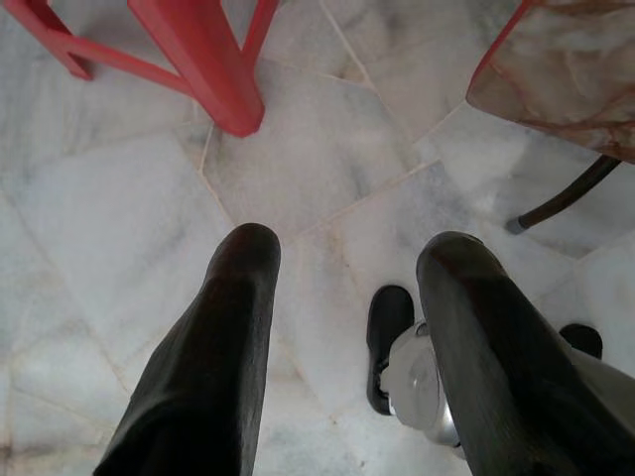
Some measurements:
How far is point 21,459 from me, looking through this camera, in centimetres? approx. 65.5 cm
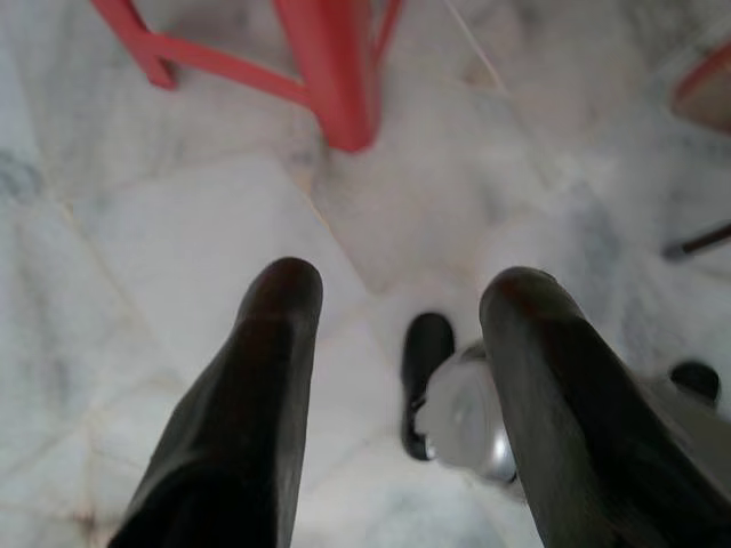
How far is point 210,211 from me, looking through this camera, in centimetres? approx. 65.3 cm
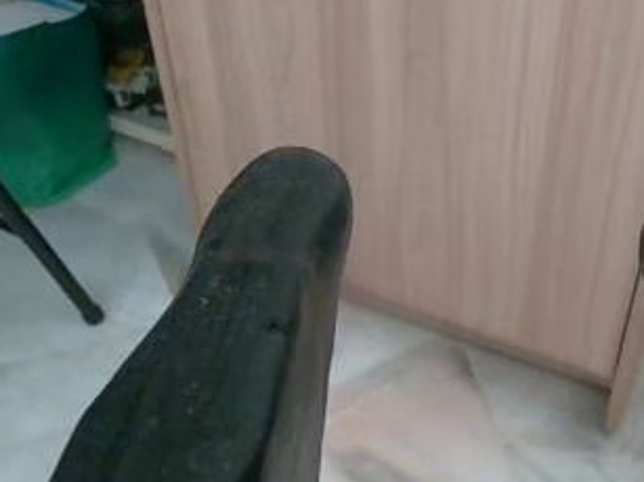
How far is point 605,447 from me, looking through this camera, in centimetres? approx. 96.9 cm
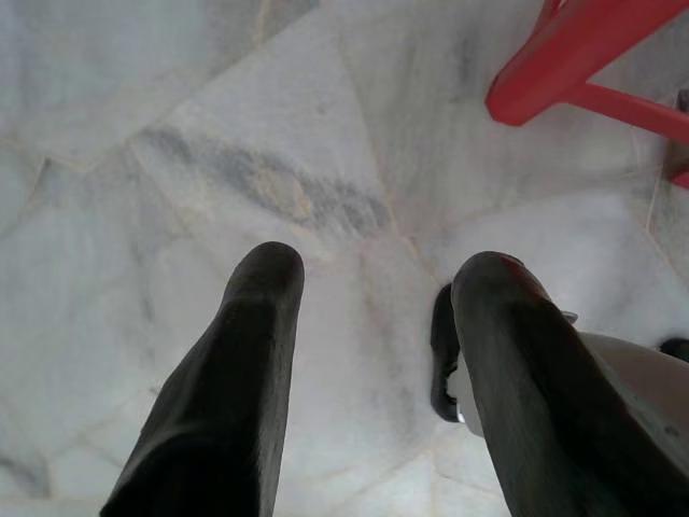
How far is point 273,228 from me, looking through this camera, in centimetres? approx. 64.6 cm
